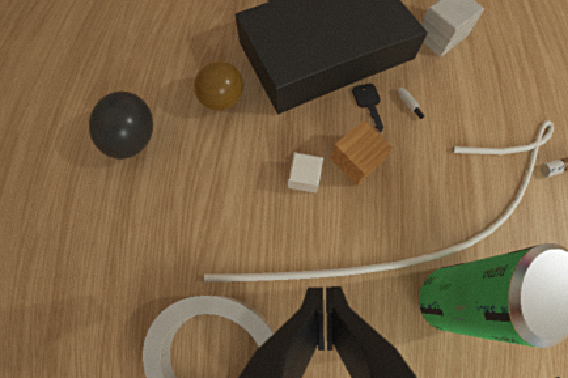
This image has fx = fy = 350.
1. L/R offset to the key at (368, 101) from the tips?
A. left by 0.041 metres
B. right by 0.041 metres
B. right by 0.041 metres
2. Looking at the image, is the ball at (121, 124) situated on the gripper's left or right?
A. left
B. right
A. left
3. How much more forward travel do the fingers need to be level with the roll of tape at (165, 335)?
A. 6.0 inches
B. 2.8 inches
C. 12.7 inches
B. 2.8 inches
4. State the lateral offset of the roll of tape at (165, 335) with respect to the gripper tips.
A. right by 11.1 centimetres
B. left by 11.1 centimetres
B. left by 11.1 centimetres
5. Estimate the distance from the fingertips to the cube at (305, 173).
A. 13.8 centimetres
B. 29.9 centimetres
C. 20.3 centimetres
A. 13.8 centimetres
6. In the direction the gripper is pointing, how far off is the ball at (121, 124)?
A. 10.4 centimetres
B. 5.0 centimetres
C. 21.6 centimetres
A. 10.4 centimetres
